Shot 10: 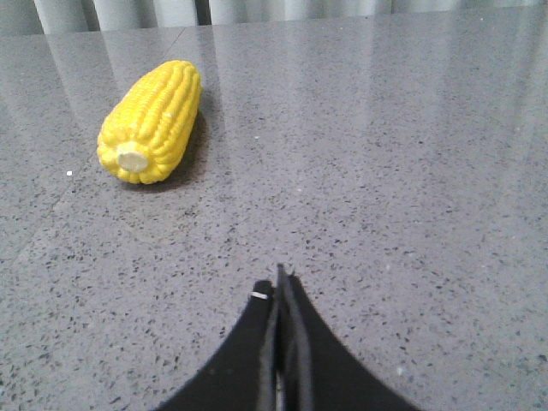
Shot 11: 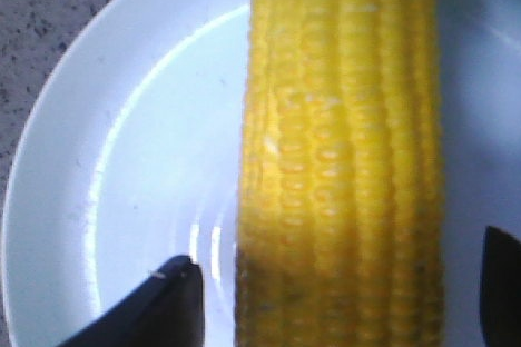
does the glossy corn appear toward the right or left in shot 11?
right
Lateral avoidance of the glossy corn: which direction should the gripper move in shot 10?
right
